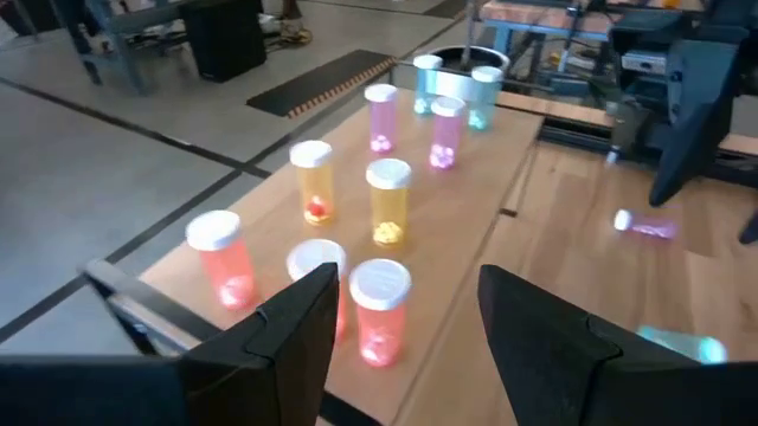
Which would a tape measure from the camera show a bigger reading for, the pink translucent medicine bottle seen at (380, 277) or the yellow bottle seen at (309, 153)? the yellow bottle
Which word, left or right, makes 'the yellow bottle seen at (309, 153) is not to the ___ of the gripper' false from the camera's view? left
